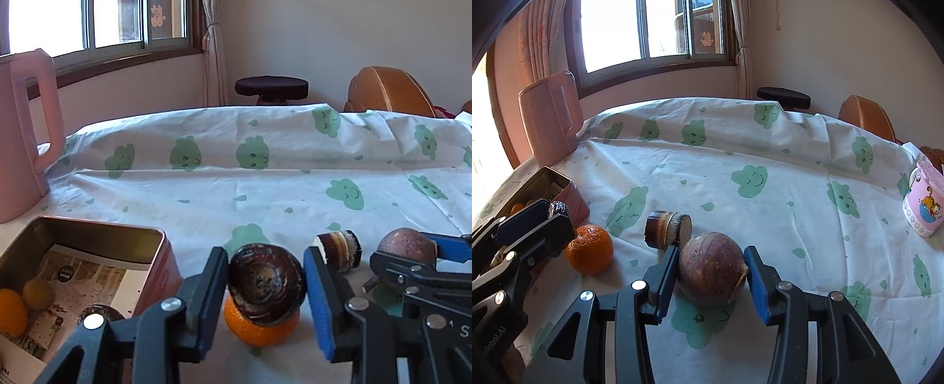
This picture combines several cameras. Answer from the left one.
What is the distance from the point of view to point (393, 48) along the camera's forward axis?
180.0 cm

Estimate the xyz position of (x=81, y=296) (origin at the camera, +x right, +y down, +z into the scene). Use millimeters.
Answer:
(-129, 85, 179)

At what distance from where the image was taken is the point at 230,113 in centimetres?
37.6

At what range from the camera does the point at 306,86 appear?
1.888 m

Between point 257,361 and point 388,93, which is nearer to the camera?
point 257,361

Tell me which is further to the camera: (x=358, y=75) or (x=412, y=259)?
(x=358, y=75)

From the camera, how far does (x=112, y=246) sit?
0.202 m

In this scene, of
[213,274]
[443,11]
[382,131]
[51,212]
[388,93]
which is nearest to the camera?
[213,274]

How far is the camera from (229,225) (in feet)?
0.818

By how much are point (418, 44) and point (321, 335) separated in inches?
104.66

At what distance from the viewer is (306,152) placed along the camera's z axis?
34.4 cm

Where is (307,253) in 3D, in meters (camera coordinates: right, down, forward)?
(0.032, 0.028, 0.115)

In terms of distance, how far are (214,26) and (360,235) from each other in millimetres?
2273

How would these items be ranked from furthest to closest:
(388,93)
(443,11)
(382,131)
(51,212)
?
(443,11) > (388,93) > (382,131) > (51,212)

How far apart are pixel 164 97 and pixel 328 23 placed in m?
1.557

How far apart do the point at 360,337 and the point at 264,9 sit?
8.501 ft

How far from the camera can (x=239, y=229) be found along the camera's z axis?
24.3cm

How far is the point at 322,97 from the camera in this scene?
7.442 feet

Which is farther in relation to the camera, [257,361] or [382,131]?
[382,131]

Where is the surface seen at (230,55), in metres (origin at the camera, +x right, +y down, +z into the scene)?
(-0.083, -1.312, 2.294)

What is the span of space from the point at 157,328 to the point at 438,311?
0.109 meters

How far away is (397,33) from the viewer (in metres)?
1.710

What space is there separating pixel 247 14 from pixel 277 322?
2.594 m
